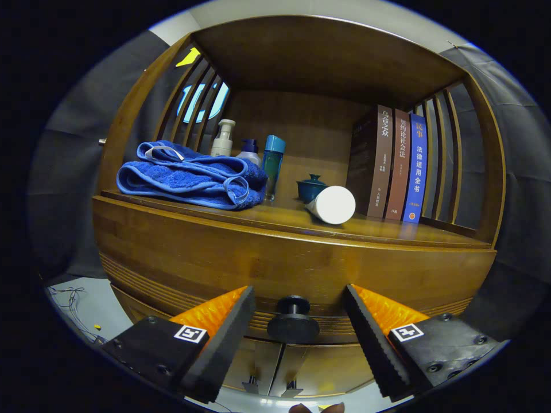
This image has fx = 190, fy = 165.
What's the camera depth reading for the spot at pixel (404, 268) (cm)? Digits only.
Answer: 12.2
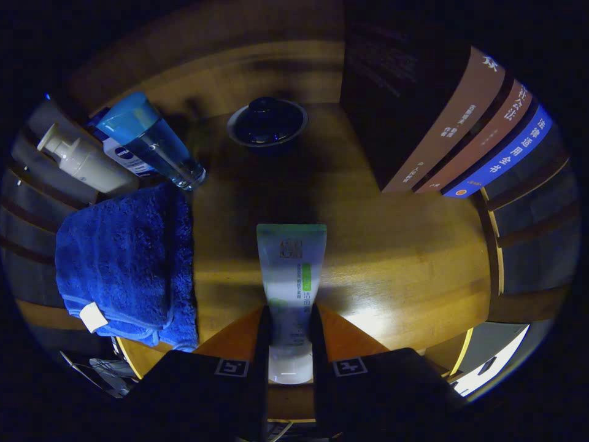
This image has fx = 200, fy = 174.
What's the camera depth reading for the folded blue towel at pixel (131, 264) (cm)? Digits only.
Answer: 11.4
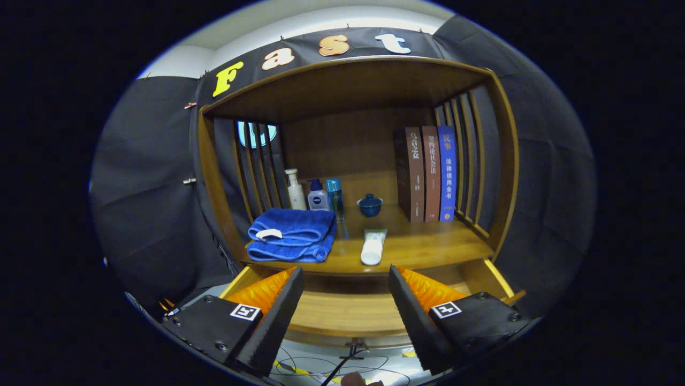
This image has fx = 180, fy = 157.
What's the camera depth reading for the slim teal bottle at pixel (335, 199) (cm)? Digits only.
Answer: 46.5
